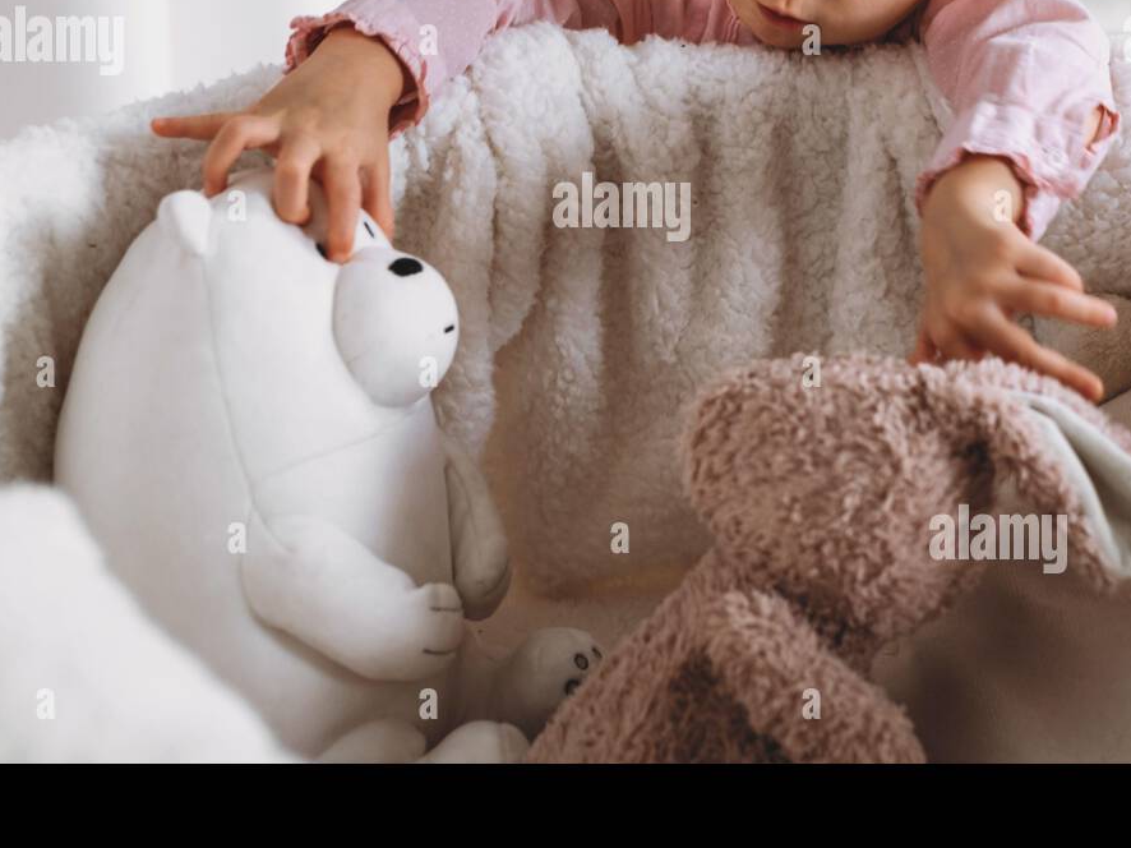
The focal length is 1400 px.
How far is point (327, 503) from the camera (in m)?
0.638
